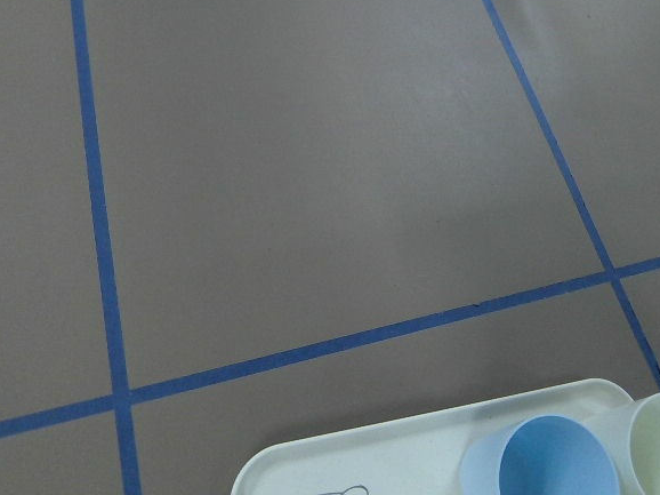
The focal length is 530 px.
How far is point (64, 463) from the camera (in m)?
0.327
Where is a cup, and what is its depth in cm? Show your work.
Location: (547, 454)
Edges: (465, 454), (608, 454)
Size in pixels = 608 − 465 = 143 px
Real size ≈ 8.9 cm
Depth = focal length × real size / size in pixels = 530 × 8.9 / 143 = 33.0 cm
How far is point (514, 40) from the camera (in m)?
0.553
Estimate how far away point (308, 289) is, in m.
0.403
